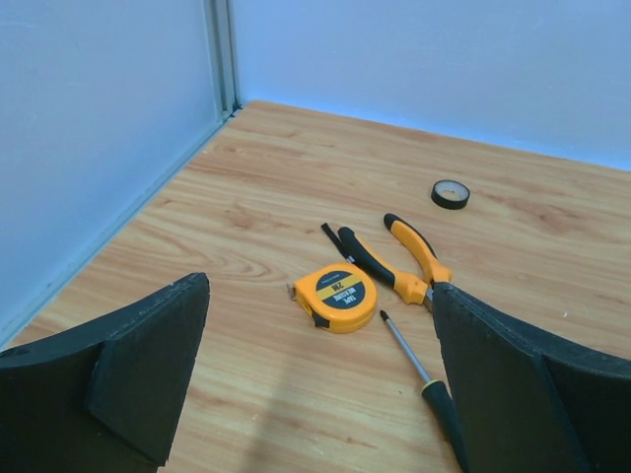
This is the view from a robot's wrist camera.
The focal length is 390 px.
dist the spot at (296, 442) to the spot at (251, 449) (inches)? A rough figure will do.
=> 1 inch.
Checking: how far is the spot at (296, 442) from my camera right now (inches)? A rough figure will do.
=> 10 inches.
Range to the spot at (554, 345) (inches)? A rough figure will do.
=> 3 inches.
Between the spot at (70, 69) and the spot at (475, 350), which is nearer the lens?
=> The spot at (475, 350).
distance from camera to the spot at (439, 230) (inches)? A rough figure will do.
=> 16 inches.
